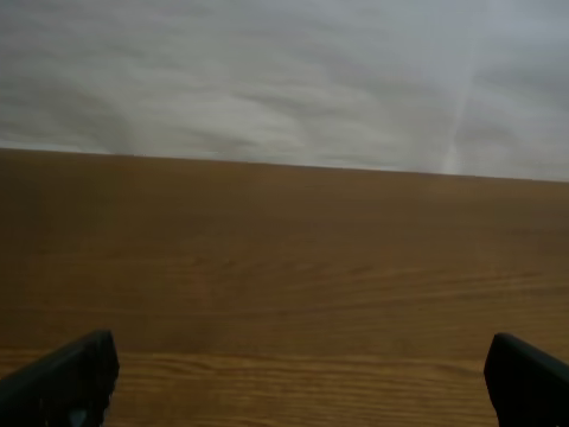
**What distance separates the spot at [301, 288] from the camera?**
14.9 inches.

**What is the direct line distance between the spot at [286, 242] and the spot at [241, 179]?**
7.0 inches.

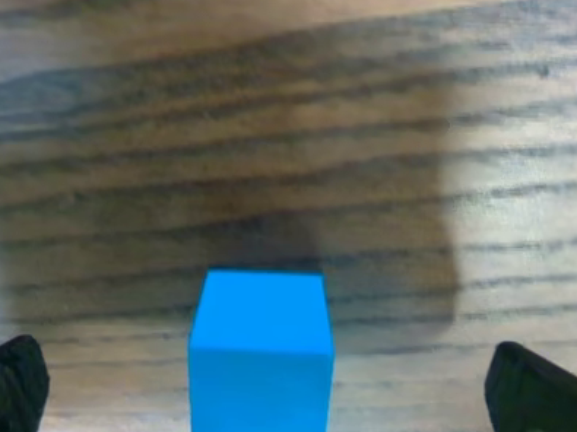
**What distance separates the spot at [535, 365] from the camera?**
3.5 inches.

**What is the direct line distance between the spot at [535, 365] and the spot at [243, 127]?**
2.7 inches.

